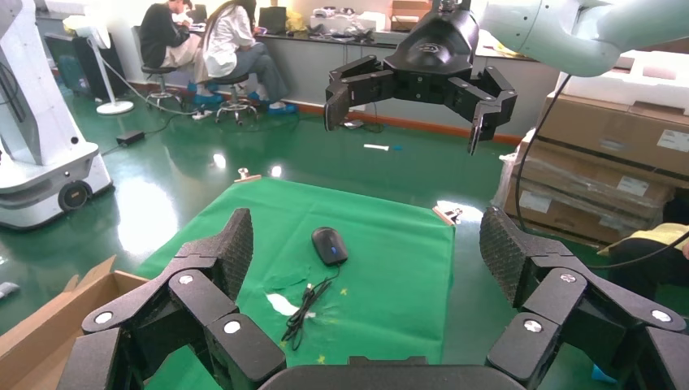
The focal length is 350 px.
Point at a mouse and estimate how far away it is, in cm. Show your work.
Position in the image: (328, 244)
Endpoints: (320, 227), (339, 264)
Apparent span = √((339 - 320)² + (264 - 227)²) = 42 px
Real span ≈ 8.7 cm
Depth = focal length × real span / apparent span = 350 × 8.7 / 42 = 72.5 cm
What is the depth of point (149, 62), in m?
3.008
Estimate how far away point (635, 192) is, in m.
1.390
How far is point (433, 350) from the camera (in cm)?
56.7
